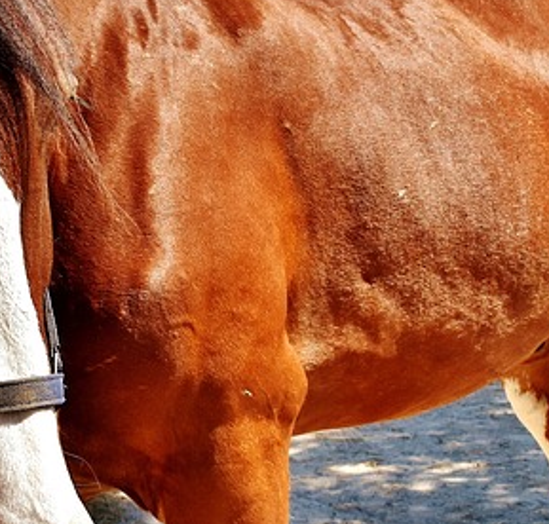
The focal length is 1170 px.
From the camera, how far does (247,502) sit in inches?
78.0

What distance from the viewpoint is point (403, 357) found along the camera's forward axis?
2439 mm

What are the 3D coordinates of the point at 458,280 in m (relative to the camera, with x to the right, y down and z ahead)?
(0.39, 0.04, 2.48)

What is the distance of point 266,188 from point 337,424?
2.03 ft

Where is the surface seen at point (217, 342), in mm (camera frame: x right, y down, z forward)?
(-95, 135, 1953)

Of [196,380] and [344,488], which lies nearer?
[196,380]

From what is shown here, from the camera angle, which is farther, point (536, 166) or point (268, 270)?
point (536, 166)

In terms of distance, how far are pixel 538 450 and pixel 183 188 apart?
4374 mm

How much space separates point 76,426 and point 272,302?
40cm

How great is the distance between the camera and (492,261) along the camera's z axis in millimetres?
2547

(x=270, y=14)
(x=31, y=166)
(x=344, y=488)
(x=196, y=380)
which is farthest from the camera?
(x=344, y=488)

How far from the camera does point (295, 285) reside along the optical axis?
2.20 meters

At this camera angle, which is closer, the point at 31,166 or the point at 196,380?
the point at 31,166

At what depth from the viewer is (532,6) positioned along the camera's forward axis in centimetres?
299

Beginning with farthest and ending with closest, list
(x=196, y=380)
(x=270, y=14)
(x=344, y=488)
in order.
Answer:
(x=344, y=488)
(x=270, y=14)
(x=196, y=380)

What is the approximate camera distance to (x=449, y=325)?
2.49 meters

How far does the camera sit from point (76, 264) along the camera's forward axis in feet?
6.07

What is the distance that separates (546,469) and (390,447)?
897mm

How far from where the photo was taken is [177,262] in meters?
1.91

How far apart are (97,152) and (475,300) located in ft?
3.26

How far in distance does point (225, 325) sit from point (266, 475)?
276 mm

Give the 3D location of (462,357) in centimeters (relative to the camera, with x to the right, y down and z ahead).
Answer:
(41, 21, 259)

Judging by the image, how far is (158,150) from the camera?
76.7 inches
